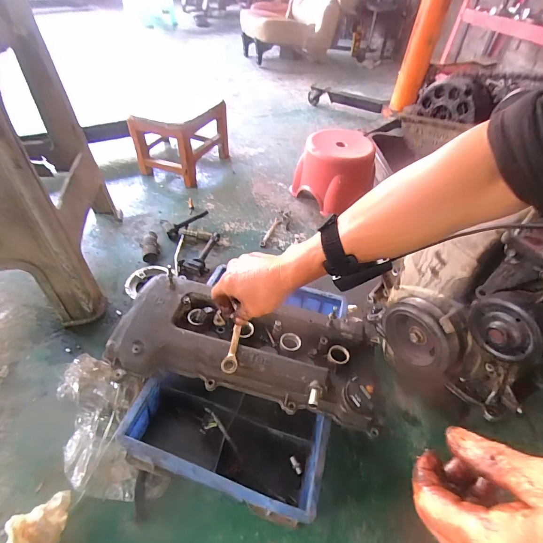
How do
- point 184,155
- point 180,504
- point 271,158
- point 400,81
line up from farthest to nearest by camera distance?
point 400,81, point 271,158, point 184,155, point 180,504

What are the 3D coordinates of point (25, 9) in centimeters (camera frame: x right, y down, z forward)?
(-45.7, -48.7, 62.3)

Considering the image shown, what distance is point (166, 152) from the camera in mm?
1386

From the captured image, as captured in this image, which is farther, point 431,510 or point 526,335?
point 526,335

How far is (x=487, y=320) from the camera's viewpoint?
447mm

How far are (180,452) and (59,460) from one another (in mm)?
201

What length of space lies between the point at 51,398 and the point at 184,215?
0.612 meters

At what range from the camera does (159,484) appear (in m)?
0.558

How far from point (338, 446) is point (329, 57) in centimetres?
253.6

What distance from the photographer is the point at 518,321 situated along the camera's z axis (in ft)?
1.328

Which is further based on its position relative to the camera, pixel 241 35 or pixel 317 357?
pixel 241 35

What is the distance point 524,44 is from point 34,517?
8.376ft

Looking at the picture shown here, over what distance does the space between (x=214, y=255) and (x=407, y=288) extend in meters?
0.560

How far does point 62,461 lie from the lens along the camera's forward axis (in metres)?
0.571

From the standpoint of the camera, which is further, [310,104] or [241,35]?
[241,35]

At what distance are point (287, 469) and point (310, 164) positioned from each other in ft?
2.737

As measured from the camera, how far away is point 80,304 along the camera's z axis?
75.8 centimetres

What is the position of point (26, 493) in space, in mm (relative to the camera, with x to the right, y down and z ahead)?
(-398, 360, 544)

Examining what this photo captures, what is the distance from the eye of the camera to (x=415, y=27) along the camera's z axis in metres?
1.410

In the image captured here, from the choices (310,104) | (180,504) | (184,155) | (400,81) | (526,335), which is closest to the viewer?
(526,335)

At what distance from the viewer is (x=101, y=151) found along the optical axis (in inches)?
66.35

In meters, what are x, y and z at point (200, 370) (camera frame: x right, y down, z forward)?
(-0.123, 0.171, 0.578)

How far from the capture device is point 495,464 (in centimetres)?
18.2
